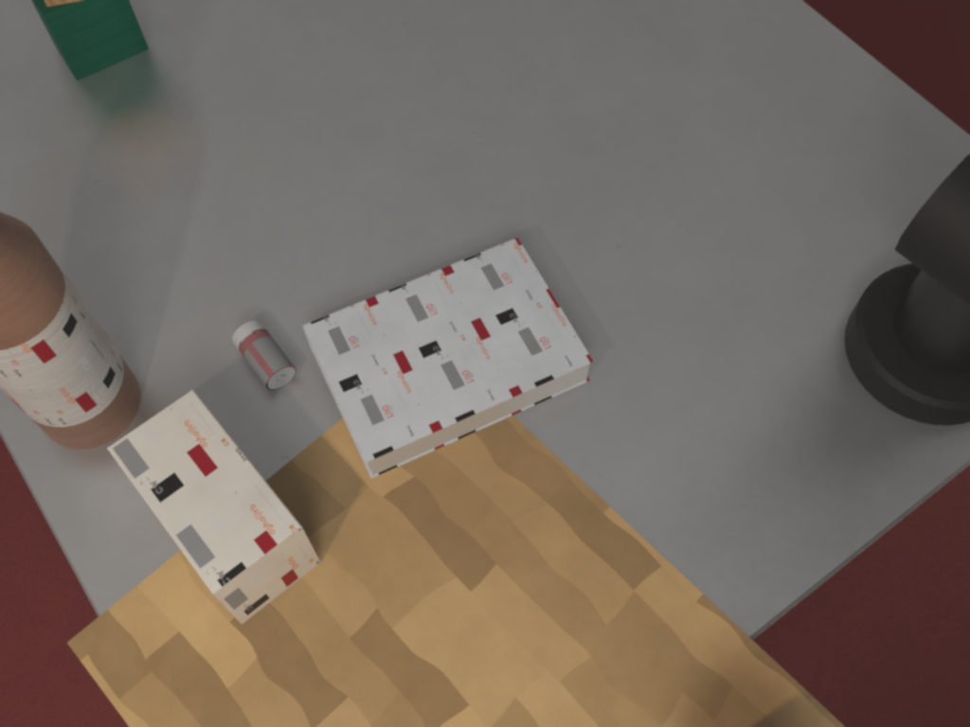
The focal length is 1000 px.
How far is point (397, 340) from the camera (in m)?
0.739
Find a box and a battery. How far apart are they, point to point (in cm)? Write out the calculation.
Box: pixel (215, 506), depth ≈ 62.9 cm
Battery: pixel (263, 355), depth ≈ 74.1 cm
Gap in the image plane ≈ 9.7 cm
Depth gap = 74.1 - 62.9 = 11.2 cm
Total distance = √(gap in the image plane² + depth gap²) = √(9.7² + 11.2²) = 14.8 cm
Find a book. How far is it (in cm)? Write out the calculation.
Location: (446, 355)
Opposite edges: (336, 402), (557, 303)
Size in pixels = √((557 - 336)² + (402 - 303)²) = 242 px
Actual size ≈ 18.1 cm
Depth = focal length × actual size / size in pixels = 1000 × 18.1 / 242 = 74.8 cm
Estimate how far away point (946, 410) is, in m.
0.711
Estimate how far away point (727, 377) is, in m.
0.758
